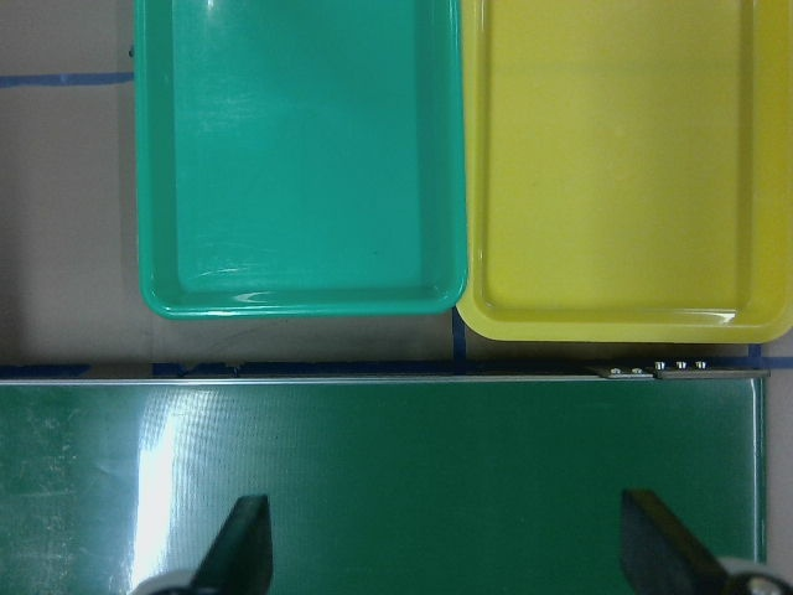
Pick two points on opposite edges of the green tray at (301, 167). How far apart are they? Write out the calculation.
Actual size: about 24.5 cm
Edge pixels: (138, 159), (462, 154)
Size in the image = sqrt((462 - 138)^2 + (159 - 154)^2) = 324 px
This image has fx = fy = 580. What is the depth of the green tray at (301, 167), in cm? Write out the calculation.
Distance from the camera = focal length * actual size / size in the image = 580 * 24.5 / 324 = 43.9 cm
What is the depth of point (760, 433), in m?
0.388
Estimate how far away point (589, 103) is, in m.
0.454
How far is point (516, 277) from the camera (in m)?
0.457
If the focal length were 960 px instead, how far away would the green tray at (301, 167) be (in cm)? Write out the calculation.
Distance from the camera = focal length * actual size / size in the image = 960 * 24.5 / 324 = 72.6 cm
